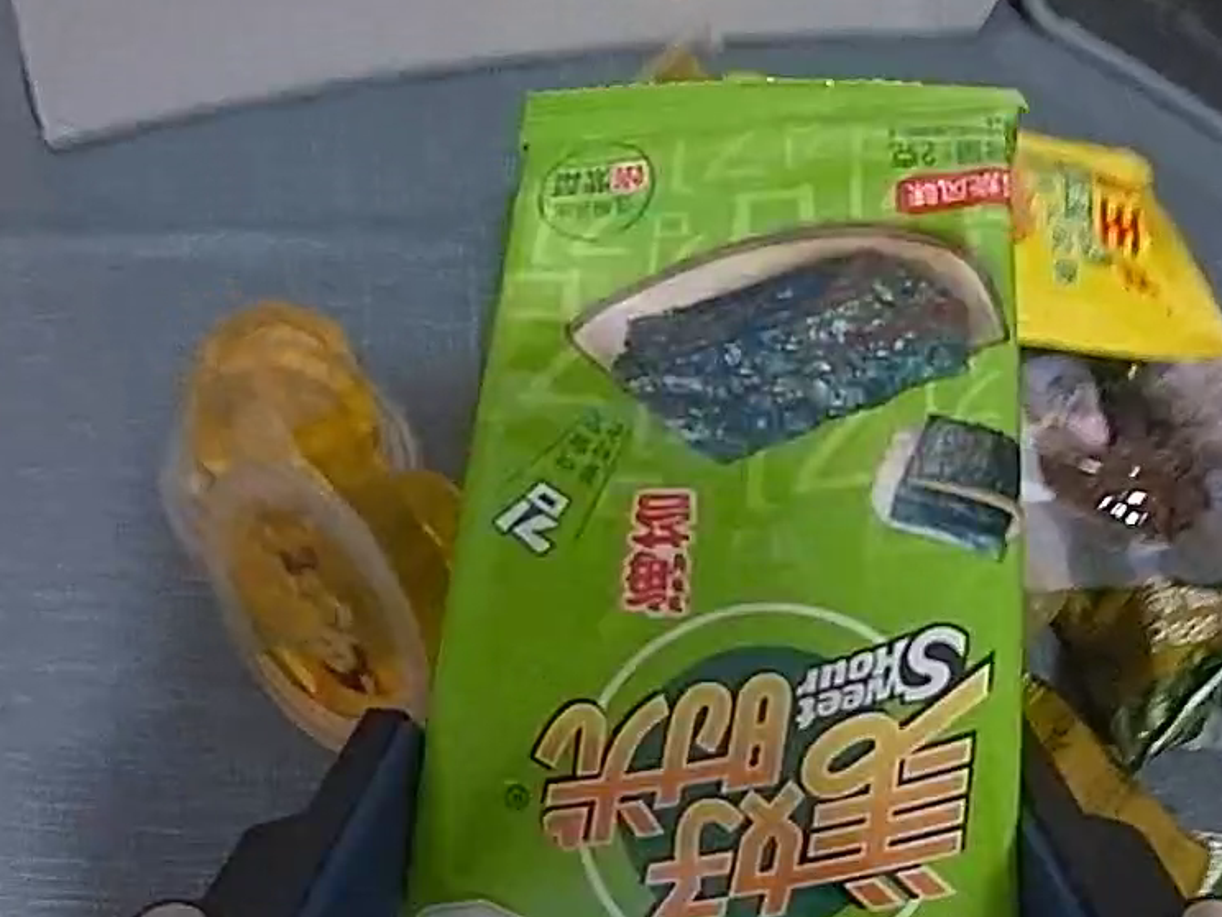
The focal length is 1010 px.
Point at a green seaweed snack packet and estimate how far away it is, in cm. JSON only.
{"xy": [710, 878], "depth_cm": 9.7}
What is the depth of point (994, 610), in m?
0.10
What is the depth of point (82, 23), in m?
0.17
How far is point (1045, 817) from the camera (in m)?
0.09
